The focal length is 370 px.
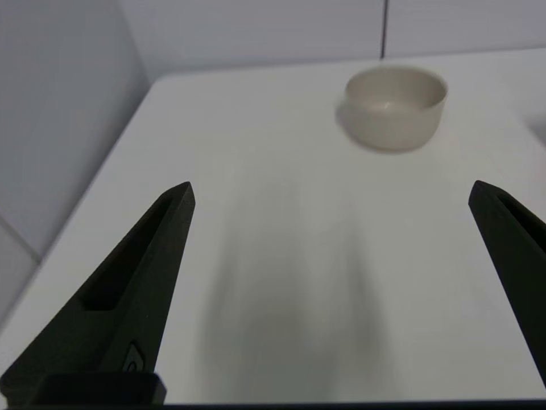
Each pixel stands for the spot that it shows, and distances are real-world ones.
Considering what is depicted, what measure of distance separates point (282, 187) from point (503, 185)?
225 millimetres

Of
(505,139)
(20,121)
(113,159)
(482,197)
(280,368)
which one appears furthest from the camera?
(113,159)

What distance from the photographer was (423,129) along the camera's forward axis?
15.12 inches

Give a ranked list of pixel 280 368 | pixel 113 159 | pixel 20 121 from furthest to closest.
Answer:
pixel 113 159 > pixel 20 121 > pixel 280 368

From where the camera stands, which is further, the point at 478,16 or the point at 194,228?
the point at 478,16

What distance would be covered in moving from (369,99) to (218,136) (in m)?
0.199

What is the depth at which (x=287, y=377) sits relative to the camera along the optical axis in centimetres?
24.7

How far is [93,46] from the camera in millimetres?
499

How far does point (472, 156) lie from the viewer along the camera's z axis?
15.18 inches

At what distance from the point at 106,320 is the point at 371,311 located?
23.3cm

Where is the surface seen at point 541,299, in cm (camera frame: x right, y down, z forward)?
(6.3, 2.2, 8.0)

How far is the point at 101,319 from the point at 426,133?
15.34 inches

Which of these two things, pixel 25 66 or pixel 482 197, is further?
pixel 25 66

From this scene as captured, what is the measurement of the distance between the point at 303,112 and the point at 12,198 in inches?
13.09

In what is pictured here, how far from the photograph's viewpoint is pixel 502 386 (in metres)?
0.219

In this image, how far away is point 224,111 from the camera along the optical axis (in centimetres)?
52.2

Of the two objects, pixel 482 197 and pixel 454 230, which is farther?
pixel 454 230

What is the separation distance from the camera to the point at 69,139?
17.13 inches

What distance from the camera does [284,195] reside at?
1.253 ft

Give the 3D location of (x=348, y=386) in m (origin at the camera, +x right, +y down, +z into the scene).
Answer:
(0.050, 0.120, 0.237)

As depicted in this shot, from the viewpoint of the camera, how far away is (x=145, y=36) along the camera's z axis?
61.1cm

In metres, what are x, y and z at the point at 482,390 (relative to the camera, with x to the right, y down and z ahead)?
(0.134, 0.119, 0.220)
